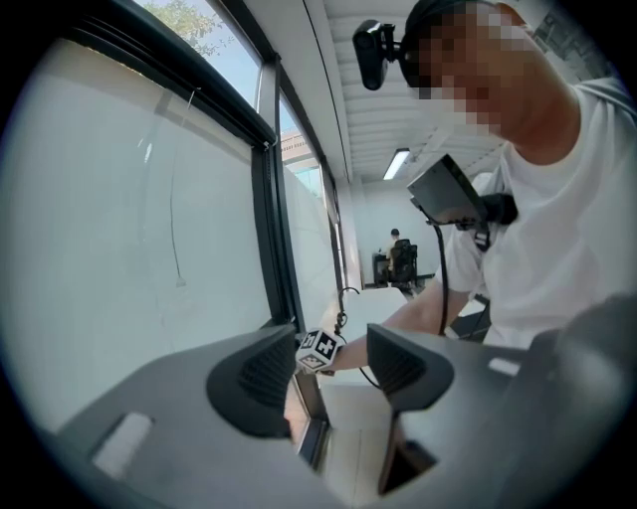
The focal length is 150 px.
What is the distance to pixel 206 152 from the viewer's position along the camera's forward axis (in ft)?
0.954

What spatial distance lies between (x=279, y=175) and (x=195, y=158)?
299 millimetres

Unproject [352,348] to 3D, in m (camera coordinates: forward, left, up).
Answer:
(0.319, -0.075, -0.232)

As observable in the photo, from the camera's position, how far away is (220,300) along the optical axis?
325mm

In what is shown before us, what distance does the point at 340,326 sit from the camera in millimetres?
925

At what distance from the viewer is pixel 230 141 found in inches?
14.33

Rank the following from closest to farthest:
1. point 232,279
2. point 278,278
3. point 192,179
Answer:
point 192,179, point 232,279, point 278,278

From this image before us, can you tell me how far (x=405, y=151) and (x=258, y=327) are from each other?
234.4 cm

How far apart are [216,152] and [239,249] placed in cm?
28.7

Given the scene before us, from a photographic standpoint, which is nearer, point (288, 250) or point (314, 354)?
point (314, 354)

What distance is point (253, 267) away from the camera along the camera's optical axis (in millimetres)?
456

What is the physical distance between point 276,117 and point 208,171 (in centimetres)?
41.4

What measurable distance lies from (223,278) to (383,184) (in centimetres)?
325.2

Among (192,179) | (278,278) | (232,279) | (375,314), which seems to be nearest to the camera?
(192,179)

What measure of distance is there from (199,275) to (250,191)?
0.322m

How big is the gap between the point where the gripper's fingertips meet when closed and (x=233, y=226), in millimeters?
403

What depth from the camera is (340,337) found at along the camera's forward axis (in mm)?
825

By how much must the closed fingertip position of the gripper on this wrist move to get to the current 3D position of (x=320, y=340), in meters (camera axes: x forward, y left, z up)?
(0.209, 0.009, -0.153)

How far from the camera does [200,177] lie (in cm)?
28.5

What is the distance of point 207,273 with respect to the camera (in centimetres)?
30.1

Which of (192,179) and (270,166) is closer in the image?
(192,179)

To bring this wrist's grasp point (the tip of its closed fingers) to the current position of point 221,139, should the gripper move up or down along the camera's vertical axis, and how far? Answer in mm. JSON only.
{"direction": "up", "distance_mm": 383}

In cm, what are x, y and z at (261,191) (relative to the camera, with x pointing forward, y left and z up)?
(48.5, 21.1, 21.3)

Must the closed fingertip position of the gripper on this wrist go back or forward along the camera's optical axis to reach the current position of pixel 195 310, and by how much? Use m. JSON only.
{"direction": "forward", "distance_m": 0.147}

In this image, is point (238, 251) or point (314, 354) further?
point (238, 251)

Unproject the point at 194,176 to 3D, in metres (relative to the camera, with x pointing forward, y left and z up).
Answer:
(0.269, 0.299, 0.178)

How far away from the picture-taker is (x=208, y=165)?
303mm
